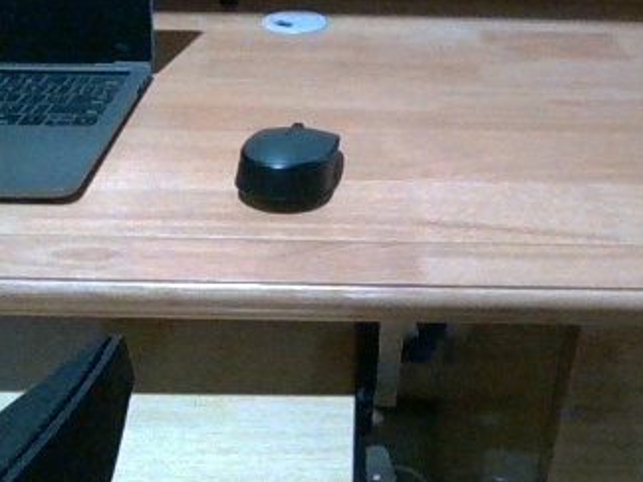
Q1. What's the range from the camera to point (514, 290)? Answer in a sentence.
A1. Point (514, 290) is at a depth of 39.8 cm.

Q2. Work out whether point (604, 207) or point (82, 479) is the more distant one. Answer in a sentence.
A2. Comparing point (82, 479) and point (604, 207), the more distant object is point (604, 207).

Q3. Would you say point (469, 175) lies more than 24 cm from where the camera is?
A3. yes

